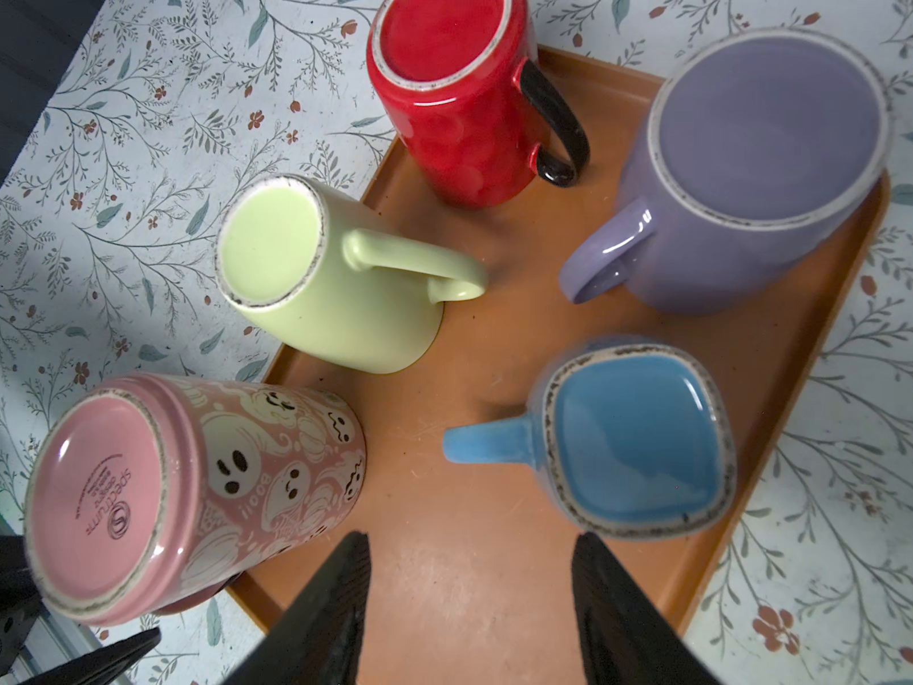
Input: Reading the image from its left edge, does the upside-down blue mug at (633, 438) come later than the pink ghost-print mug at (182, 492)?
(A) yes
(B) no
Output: A
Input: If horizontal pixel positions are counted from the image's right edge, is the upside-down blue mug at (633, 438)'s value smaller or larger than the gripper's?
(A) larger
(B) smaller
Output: B
